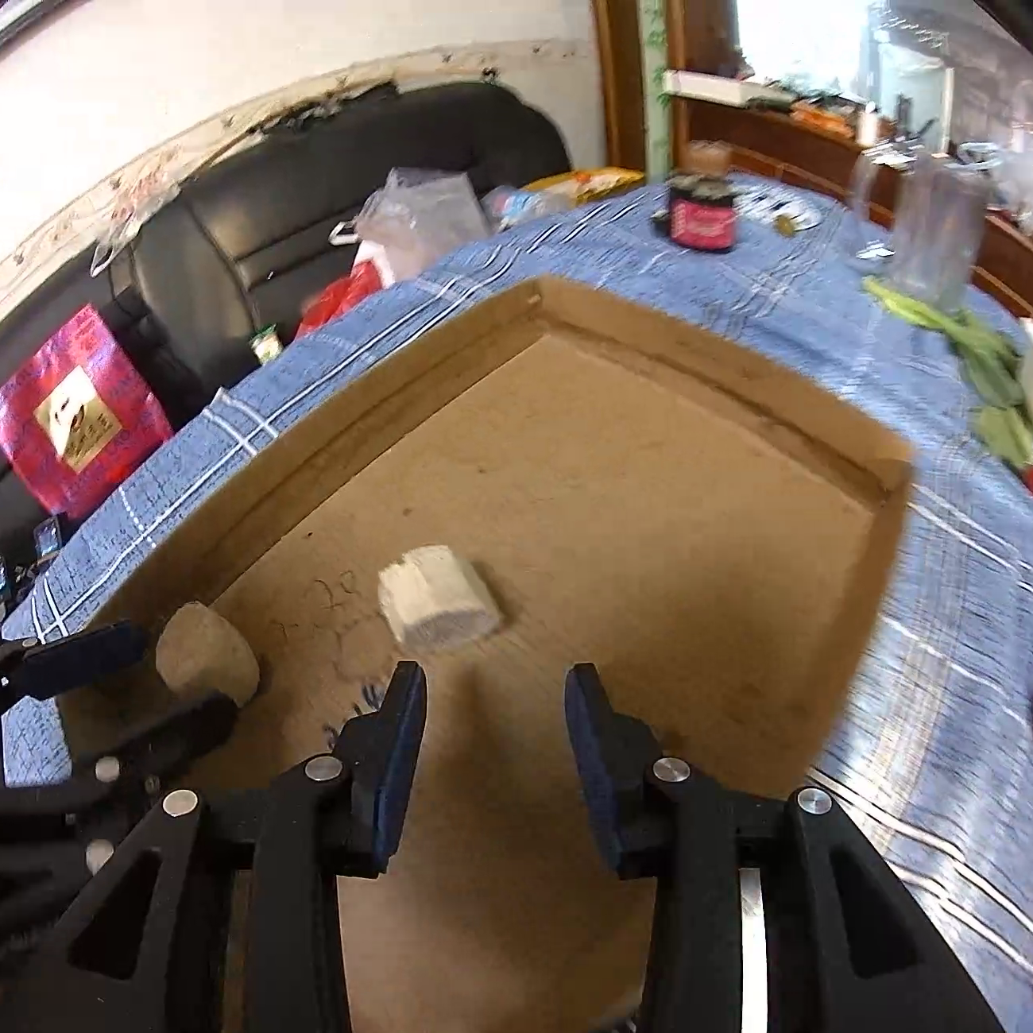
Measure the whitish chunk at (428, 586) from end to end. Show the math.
Real size ≈ 3.4 cm
Endpoints: (409, 550), (459, 647)
Size in pixels = √((459 − 409)² + (647 − 550)²) = 109 px
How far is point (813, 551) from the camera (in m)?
0.161
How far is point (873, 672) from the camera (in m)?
0.133
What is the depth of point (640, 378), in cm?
22.3
